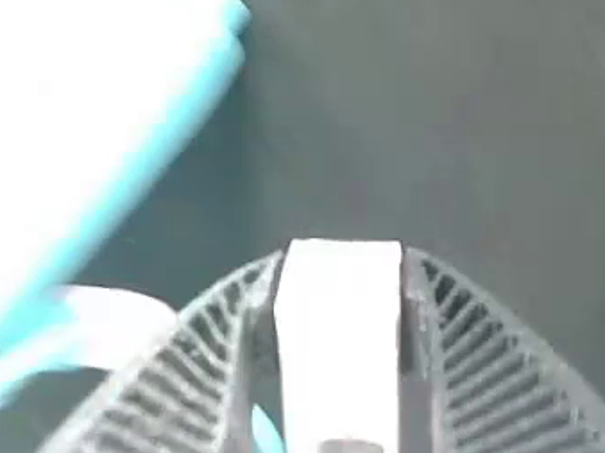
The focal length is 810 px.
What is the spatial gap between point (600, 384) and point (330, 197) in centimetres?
10.9

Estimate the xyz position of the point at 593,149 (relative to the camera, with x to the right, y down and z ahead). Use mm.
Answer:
(105, -27, 283)

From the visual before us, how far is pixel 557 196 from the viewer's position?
279mm

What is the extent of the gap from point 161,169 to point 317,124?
0.183 ft

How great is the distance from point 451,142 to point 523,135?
2.6 centimetres

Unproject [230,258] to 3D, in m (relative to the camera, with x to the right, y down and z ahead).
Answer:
(-0.024, 0.011, 0.275)

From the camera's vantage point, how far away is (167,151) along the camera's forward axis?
27.3 cm

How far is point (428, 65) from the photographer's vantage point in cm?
29.1

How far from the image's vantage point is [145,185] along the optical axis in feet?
0.93

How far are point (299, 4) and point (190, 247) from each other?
9.9 centimetres

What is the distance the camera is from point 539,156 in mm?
283

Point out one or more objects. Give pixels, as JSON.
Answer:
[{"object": "white block", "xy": [344, 416]}]

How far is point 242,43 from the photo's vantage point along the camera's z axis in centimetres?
29.5

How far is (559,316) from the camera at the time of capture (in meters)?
0.27

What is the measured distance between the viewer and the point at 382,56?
0.959ft
